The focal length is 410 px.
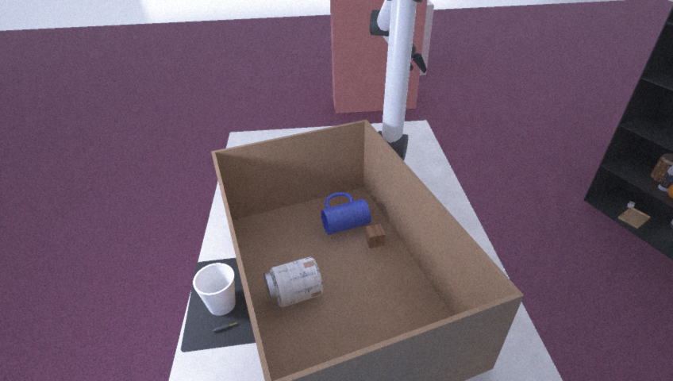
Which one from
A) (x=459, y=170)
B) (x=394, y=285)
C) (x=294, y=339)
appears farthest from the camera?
(x=459, y=170)

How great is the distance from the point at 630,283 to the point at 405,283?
1.287m

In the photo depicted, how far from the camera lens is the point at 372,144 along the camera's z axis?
1044 millimetres

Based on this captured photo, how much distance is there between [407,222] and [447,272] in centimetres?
16.8

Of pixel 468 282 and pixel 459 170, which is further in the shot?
pixel 459 170

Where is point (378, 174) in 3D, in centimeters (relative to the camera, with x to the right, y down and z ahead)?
(10.8, -4.2, 105.6)

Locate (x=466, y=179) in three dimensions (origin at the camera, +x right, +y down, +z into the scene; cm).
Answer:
(70.9, -5.9, 222.2)

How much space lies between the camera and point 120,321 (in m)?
1.571

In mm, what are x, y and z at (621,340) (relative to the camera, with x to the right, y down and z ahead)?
(1023, 539, 1457)

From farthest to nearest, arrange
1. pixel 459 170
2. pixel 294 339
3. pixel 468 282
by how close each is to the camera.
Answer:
pixel 459 170 > pixel 294 339 > pixel 468 282

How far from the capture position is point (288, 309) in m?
0.868

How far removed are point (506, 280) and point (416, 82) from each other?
7.548ft

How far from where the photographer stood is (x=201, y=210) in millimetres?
2074

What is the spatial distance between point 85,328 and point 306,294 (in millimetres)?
1188

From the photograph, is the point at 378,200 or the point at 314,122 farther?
the point at 314,122

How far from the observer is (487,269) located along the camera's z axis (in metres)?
0.683

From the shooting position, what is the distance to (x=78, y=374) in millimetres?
1410

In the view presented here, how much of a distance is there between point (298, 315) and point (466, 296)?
0.343 meters

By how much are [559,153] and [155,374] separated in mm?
2338

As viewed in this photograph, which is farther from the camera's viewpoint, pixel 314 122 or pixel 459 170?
pixel 314 122

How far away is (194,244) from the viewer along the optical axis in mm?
1885

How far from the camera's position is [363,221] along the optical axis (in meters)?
1.028

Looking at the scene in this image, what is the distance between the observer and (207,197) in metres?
2.159
